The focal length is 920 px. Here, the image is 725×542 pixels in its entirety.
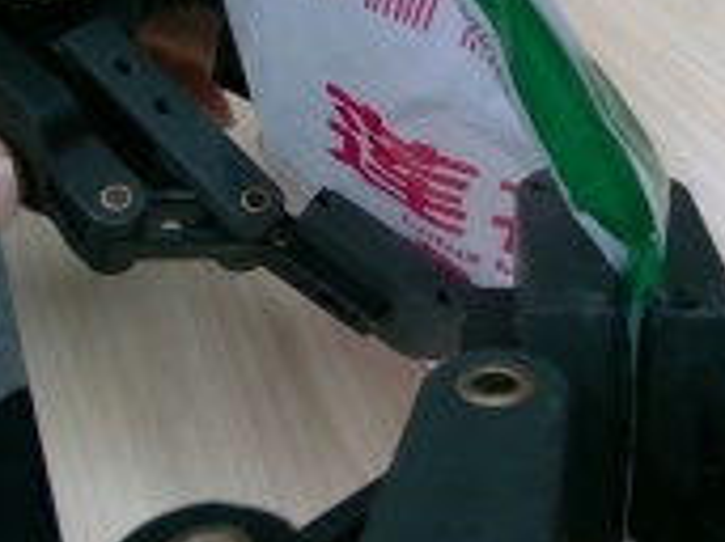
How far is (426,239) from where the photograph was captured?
157mm

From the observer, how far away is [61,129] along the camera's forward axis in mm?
164

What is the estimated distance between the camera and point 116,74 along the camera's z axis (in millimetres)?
166

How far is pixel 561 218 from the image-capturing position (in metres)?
0.094

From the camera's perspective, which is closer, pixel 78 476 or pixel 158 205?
pixel 158 205

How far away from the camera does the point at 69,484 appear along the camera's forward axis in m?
0.262

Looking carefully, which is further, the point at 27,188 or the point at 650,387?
the point at 27,188

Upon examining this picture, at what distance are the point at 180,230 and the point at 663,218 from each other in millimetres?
104

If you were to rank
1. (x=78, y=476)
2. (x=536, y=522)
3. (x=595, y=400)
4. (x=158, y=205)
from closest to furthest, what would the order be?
(x=536, y=522) < (x=595, y=400) < (x=158, y=205) < (x=78, y=476)

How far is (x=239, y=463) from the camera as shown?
249mm

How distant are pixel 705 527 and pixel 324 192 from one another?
10.1 cm

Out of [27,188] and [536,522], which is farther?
[27,188]

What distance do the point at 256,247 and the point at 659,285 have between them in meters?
0.104

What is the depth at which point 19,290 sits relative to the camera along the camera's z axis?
303mm

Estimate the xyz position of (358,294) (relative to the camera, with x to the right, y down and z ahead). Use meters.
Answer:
(0.000, 0.004, 0.172)

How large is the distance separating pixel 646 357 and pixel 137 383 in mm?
213

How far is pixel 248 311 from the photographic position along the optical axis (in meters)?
0.274

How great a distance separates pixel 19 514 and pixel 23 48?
0.694ft

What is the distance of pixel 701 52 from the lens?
0.899 feet

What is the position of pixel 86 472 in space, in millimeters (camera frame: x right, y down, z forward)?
(-70, 52, 262)

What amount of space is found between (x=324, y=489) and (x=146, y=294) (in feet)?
0.284

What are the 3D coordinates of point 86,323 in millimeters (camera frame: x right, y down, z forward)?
(-78, 14, 288)

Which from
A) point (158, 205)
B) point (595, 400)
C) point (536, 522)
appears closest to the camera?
point (536, 522)
